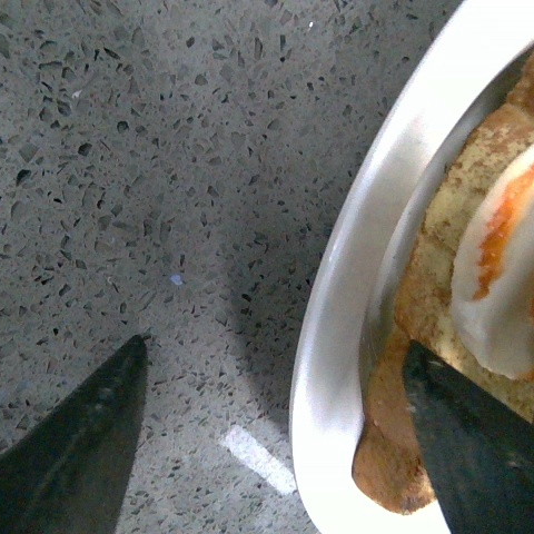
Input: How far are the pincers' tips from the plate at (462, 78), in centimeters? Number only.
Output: 6.5
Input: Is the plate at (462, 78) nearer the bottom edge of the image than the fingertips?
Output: no
